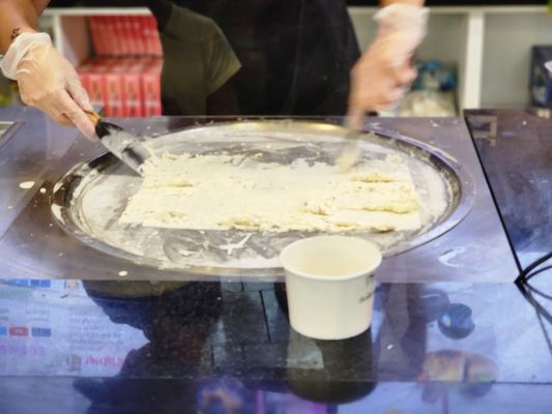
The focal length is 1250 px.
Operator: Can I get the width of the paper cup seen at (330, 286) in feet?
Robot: 0.3 feet
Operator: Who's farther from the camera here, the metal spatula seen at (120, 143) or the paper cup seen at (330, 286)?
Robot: the metal spatula
